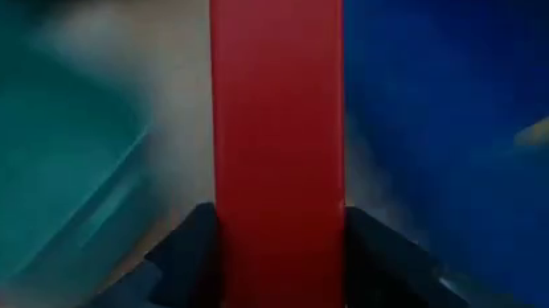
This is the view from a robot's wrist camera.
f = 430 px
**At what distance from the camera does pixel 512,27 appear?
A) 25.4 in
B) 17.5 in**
B

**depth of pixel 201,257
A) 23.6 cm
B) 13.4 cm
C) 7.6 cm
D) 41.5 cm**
C

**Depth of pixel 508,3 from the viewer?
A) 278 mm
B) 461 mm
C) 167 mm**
B

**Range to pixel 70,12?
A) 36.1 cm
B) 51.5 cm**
B

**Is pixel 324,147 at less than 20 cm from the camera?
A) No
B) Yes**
B

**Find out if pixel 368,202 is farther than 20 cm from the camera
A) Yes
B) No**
A

